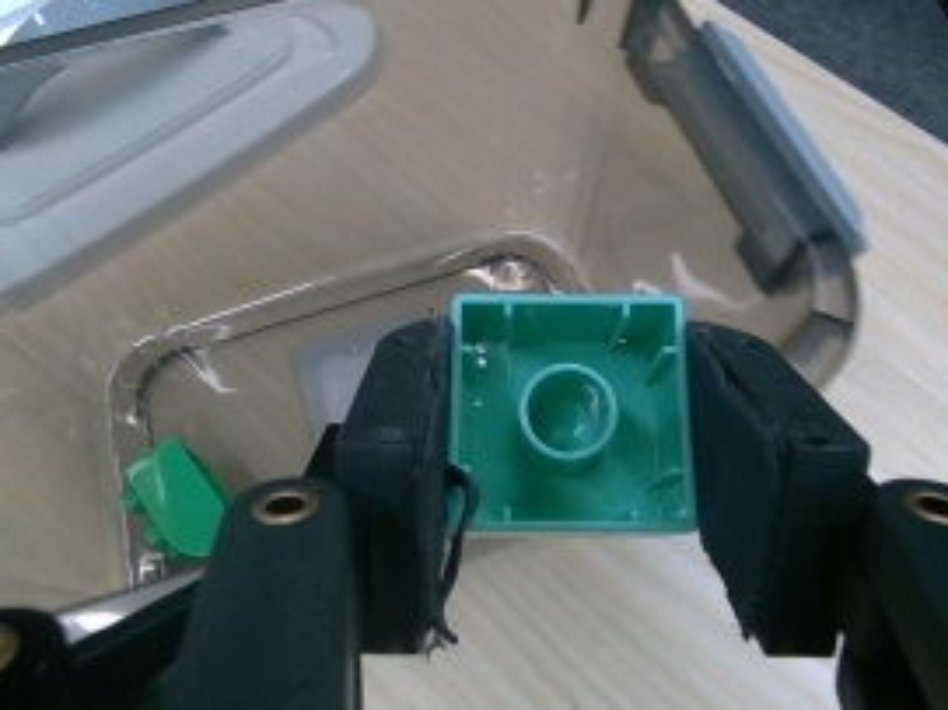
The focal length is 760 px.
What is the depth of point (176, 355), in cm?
30.3
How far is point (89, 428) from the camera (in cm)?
29.0
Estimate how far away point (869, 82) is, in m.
1.24
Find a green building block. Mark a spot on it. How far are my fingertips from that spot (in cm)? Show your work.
Where the fingertips would meet: at (562, 376), depth ≈ 11.2 cm
Green building block: at (571, 417), depth ≈ 9.9 cm
Forward = object depth - fingertip depth = 9.9 - 11.2 = -1.3 cm
Right of the fingertips ≈ 0.0 cm
Down from the fingertips ≈ 0.5 cm
Straight-line distance = √(forward² + right² + down²) = √((-1.3)² + 0.0² + 0.5²) = 1.4 cm
